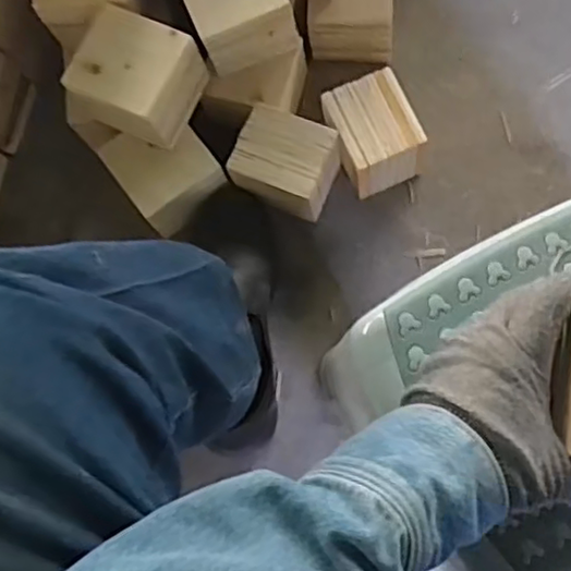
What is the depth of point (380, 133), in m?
0.757
